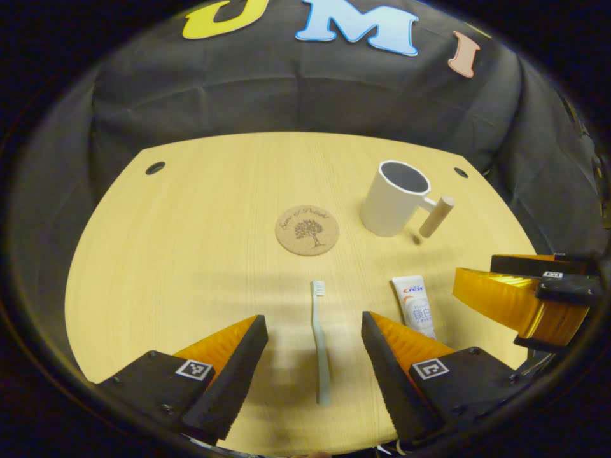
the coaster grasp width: 3.7 in
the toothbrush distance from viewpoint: 9.5 in
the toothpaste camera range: 9.4 in
